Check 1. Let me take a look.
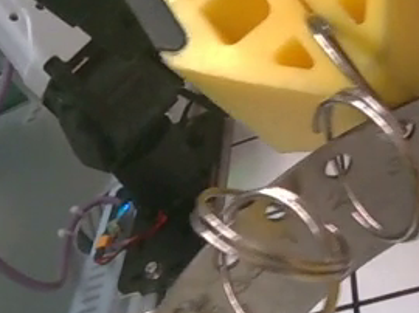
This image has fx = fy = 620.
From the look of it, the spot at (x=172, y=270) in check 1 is 444 mm from the camera.
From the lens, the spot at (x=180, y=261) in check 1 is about 447 mm away.
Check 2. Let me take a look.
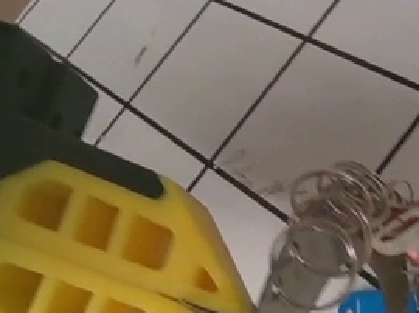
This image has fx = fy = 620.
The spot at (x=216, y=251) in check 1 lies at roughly 96 mm from the camera.
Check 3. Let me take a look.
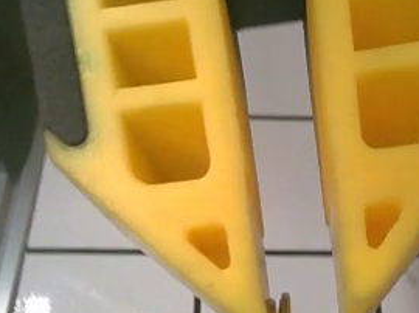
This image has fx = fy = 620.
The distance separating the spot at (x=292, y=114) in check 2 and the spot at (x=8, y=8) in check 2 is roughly 366 mm.
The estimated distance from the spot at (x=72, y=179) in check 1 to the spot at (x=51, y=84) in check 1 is 237 mm.
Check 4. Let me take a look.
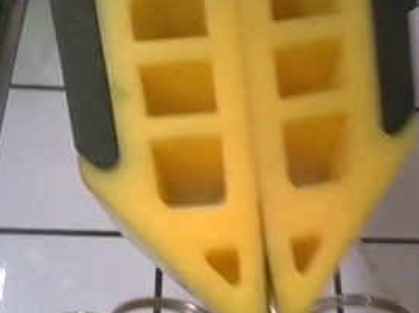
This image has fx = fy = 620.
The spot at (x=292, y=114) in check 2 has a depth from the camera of 366 mm.
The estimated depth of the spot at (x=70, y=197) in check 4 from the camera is 358 mm.
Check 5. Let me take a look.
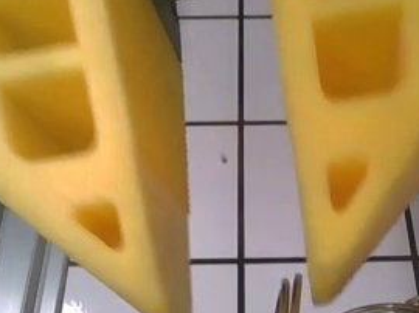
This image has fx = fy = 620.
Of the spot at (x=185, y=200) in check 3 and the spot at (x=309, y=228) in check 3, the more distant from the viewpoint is the spot at (x=309, y=228) in check 3.
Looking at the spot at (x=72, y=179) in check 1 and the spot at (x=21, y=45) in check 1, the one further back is the spot at (x=72, y=179) in check 1.
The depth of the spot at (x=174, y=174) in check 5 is 95 mm.
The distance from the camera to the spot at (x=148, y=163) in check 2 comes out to 412 mm.
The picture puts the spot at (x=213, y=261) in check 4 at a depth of 92 mm.
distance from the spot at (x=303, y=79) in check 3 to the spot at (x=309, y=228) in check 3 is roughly 118 mm
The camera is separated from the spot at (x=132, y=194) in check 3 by 82 mm.
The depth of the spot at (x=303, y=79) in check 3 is 426 mm.
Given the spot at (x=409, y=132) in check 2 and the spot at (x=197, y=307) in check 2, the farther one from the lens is the spot at (x=409, y=132) in check 2.
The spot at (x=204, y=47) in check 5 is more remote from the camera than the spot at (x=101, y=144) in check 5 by 372 mm.
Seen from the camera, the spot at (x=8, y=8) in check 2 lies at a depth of 617 mm.
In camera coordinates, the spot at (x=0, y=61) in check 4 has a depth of 408 mm.
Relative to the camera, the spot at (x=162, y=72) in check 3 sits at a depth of 91 mm.
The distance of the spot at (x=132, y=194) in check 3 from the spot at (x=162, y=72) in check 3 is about 20 mm.
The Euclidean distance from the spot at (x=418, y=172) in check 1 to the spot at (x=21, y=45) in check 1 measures 365 mm.
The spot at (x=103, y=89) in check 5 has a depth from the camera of 75 mm.
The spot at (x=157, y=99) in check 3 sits 83 mm from the camera.
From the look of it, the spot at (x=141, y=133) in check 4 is 89 mm from the camera.
